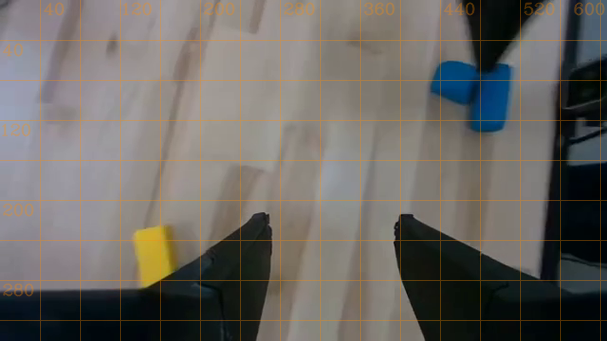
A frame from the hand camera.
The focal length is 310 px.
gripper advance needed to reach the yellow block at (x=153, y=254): 11.7 cm.
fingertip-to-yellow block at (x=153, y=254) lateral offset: Left 13.7 cm.
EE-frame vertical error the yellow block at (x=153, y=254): Down 9.3 cm.
